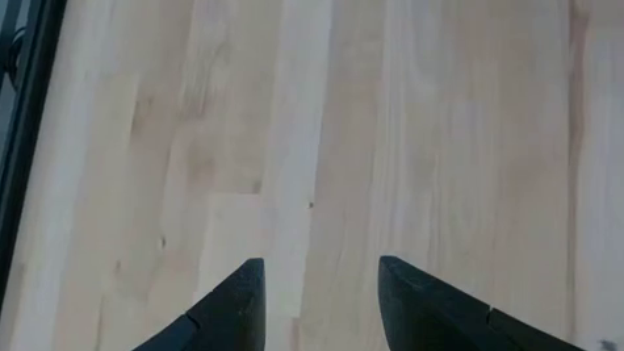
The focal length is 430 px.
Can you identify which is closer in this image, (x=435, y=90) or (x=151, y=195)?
(x=435, y=90)

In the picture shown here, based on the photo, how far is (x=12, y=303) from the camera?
0.386 metres

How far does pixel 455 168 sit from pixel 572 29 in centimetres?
13.9

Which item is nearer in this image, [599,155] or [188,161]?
[599,155]

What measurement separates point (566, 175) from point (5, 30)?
2059mm

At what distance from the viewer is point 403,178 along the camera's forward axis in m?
0.344

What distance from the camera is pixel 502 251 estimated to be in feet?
1.044

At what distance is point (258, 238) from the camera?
35.6 centimetres

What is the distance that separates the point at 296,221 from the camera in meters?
0.353

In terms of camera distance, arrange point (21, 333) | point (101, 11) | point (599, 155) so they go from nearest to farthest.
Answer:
point (599, 155)
point (21, 333)
point (101, 11)

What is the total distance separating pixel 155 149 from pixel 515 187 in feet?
1.010

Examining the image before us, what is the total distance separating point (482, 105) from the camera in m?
0.345

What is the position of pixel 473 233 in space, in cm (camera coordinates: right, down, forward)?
(12.0, 4.4, 32.5)

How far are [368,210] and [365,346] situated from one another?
4.10 inches

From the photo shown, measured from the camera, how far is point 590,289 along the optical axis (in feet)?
0.992

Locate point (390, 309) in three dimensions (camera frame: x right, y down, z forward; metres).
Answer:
(0.018, 0.030, 0.097)

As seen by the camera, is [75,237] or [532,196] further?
[75,237]

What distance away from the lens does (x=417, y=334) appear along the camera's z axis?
0.274 feet

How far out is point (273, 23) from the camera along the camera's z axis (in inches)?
15.75

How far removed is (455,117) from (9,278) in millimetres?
440

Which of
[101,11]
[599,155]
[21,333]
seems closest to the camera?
[599,155]

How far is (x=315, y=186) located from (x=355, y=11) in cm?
16.1

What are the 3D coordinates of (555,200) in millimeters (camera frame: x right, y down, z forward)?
(175, 19, 319)
